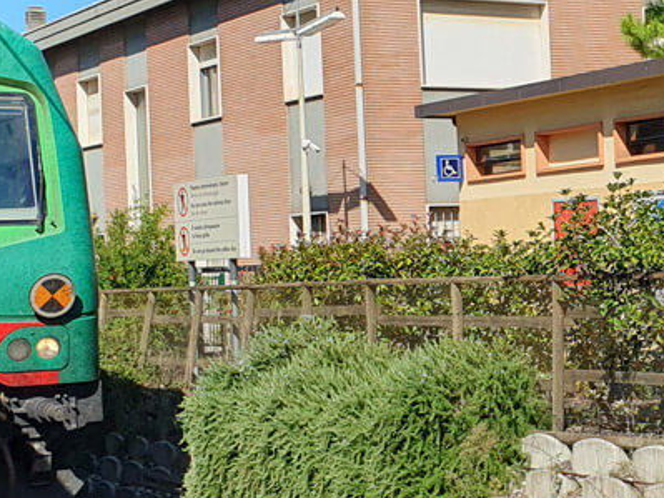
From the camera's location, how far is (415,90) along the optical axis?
24991mm

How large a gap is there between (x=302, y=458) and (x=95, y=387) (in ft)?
5.02

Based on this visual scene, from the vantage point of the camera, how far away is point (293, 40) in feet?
79.6

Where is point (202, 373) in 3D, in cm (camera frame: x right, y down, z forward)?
(-108, 104, 1203)

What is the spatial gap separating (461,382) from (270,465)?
1.83 metres

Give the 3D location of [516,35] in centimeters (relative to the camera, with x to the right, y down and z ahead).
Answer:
(338, -390, 2662)

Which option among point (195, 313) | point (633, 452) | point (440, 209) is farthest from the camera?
point (440, 209)

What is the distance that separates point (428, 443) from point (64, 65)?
85.7ft

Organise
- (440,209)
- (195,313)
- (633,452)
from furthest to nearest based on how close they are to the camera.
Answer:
1. (440,209)
2. (195,313)
3. (633,452)

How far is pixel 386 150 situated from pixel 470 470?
51.0 feet

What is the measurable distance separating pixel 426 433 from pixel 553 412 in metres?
0.84

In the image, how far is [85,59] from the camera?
3283 cm

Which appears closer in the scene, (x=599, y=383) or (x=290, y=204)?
(x=599, y=383)

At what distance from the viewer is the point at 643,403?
8.95 metres

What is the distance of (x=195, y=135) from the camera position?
94.7 ft

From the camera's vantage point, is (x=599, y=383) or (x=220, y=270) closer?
(x=599, y=383)

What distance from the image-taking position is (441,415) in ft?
30.8

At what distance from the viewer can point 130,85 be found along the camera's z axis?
30938mm

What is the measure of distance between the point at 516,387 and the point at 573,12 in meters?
18.7

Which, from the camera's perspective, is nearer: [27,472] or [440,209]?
[27,472]

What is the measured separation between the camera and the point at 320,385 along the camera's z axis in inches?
413

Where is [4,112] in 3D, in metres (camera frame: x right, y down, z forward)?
(-2.25, -0.94, 9.86)

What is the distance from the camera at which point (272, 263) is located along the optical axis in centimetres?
1585
